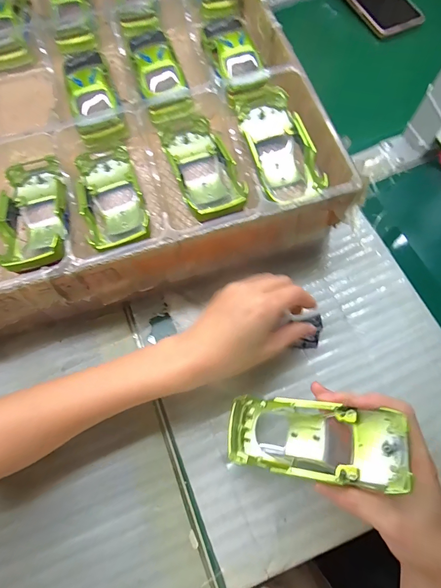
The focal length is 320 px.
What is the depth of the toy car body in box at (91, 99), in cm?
34.3
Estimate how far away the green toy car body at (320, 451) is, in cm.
25.0
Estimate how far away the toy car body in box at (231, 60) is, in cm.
34.5
